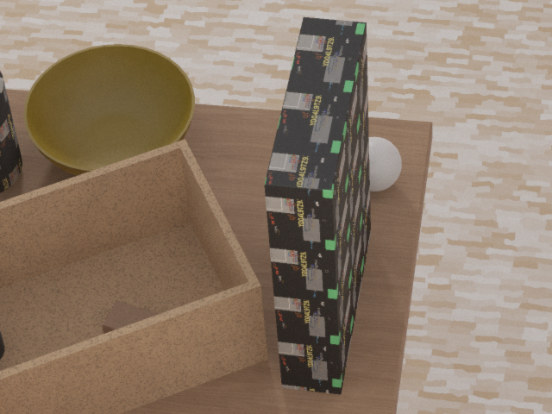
**Tell me which of the box at (320, 203) and point (41, 137) sits nearer to the lens.
(A) point (41, 137)
(B) the box at (320, 203)**
(B)

**what is distance of the bowl at (108, 106) to the camera
(A) 4.63 m
(B) 2.11 m**
(B)

**Distance of point (121, 310) from the lens?
(A) 0.92 m
(B) 1.33 m
(C) 2.75 m
(D) 1.91 m**
(D)

**How much depth separates point (70, 132) from point (458, 353)?
(A) 0.43 m
(B) 0.86 m
(C) 1.69 m
(D) 0.22 m**
(B)

**how far away is the box at (320, 203) from the bowl at (108, 106)
(A) 0.53 m
(B) 0.33 m**
(A)

**What distance is point (115, 367) from the camera at?
(A) 1.80 m
(B) 3.61 m**
(A)

